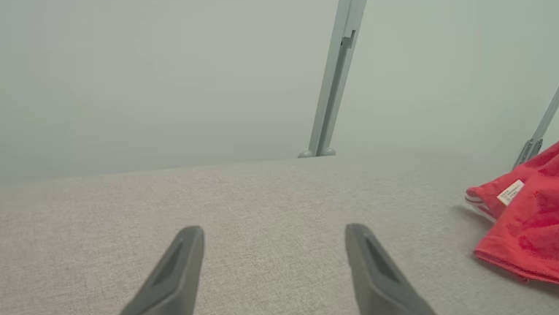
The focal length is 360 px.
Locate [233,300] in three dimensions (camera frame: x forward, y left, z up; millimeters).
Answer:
(214, 28, -89)

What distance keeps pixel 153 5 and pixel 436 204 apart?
512 millimetres

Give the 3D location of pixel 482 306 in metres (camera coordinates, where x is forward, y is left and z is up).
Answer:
(0.248, -0.149, -0.109)

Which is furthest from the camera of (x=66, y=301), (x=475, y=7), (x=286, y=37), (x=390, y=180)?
(x=475, y=7)

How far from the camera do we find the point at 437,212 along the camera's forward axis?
14.78 inches

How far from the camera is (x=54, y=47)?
553 mm

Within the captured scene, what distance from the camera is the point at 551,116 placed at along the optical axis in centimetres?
121.7

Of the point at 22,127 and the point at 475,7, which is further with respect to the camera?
the point at 475,7

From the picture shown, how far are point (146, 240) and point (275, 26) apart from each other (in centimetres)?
55.1

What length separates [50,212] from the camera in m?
0.272

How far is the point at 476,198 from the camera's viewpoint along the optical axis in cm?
36.9

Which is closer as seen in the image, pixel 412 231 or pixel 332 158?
pixel 412 231

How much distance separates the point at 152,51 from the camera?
621mm

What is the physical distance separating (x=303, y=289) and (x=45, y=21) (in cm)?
54.4

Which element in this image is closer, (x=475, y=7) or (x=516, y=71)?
(x=475, y=7)

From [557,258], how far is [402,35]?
2.236 ft

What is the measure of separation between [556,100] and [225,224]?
1343 millimetres

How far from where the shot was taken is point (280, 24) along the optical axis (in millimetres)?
711

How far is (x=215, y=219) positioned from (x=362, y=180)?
0.667ft

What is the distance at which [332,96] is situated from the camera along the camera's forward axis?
838 millimetres

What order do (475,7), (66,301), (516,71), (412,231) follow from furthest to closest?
(516,71) > (475,7) > (412,231) > (66,301)

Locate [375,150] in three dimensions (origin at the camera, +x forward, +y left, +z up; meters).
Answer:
(0.980, -0.260, 0.017)

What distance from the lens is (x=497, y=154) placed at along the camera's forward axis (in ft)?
4.165
